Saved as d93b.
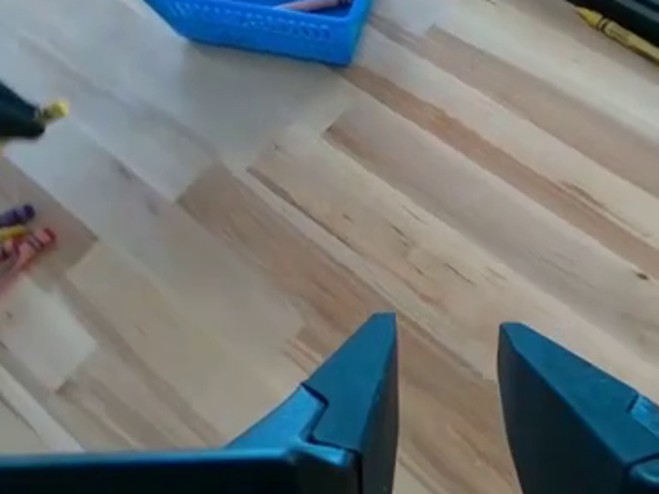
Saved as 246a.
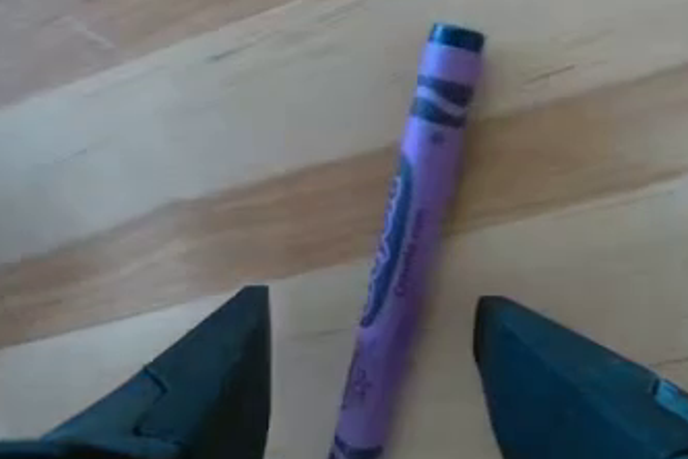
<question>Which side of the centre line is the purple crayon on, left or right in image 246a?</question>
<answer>right</answer>
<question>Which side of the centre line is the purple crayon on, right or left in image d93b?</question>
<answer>left</answer>
